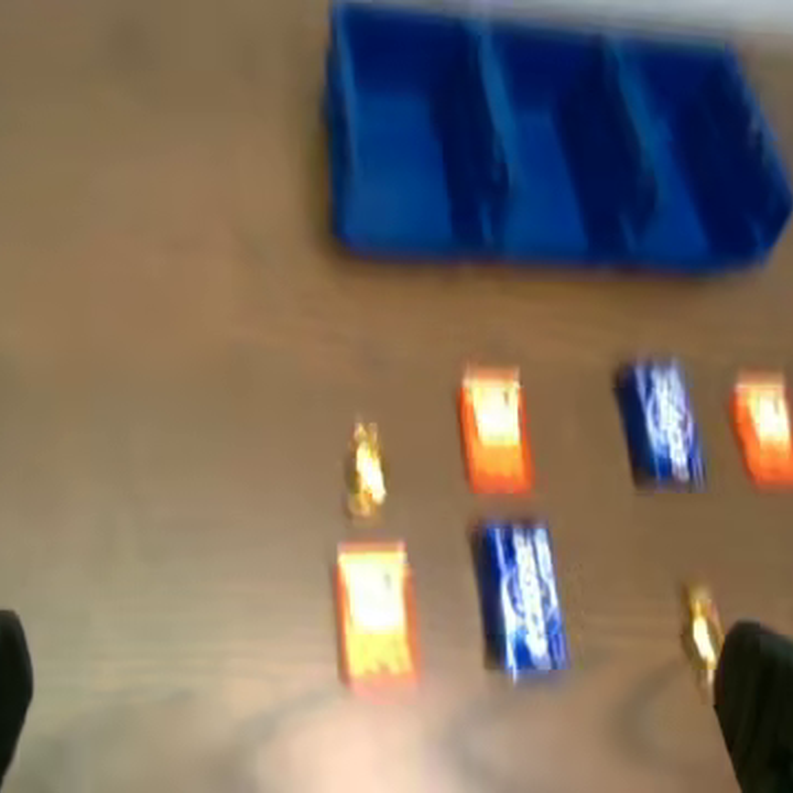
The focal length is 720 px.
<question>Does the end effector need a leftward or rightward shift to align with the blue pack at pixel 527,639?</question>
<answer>Right.</answer>
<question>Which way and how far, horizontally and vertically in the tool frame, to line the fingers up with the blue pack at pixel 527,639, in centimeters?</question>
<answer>7.7cm right and 21.0cm down.</answer>
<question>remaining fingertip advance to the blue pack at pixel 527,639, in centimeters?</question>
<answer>21.6cm.</answer>
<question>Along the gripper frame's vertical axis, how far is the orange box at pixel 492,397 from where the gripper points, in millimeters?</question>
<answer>126mm down.</answer>
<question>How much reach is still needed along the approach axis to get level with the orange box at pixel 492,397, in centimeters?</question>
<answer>33.4cm.</answer>
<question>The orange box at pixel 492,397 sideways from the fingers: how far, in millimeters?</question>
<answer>63mm right.</answer>
